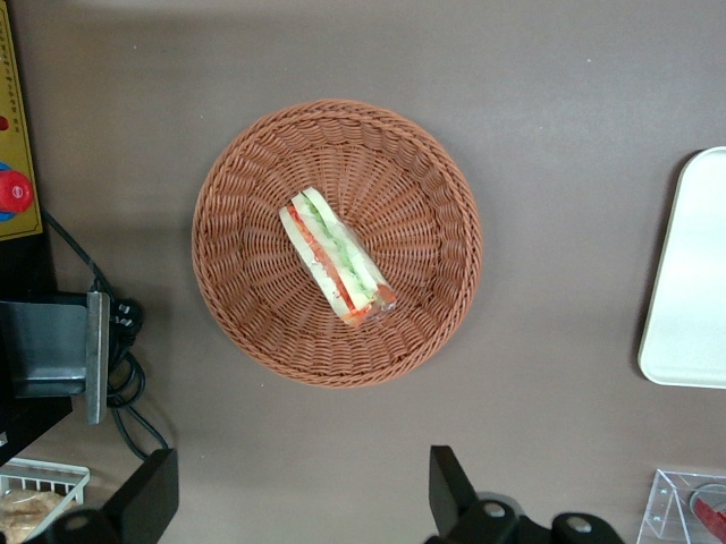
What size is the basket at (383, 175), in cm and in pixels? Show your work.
True span: about 29.0 cm
Edges: (193, 243), (481, 243)
Span in the image = 481 - 193 = 288 px
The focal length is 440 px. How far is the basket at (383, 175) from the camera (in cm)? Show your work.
Depth = focal length * true span / span in the image = 440 * 29.0 / 288 = 44.3 cm
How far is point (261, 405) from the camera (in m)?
0.547
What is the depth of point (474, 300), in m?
0.502
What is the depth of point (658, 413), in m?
0.523
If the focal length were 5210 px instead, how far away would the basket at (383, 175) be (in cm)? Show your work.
Depth = focal length * true span / span in the image = 5210 * 29.0 / 288 = 524.6 cm
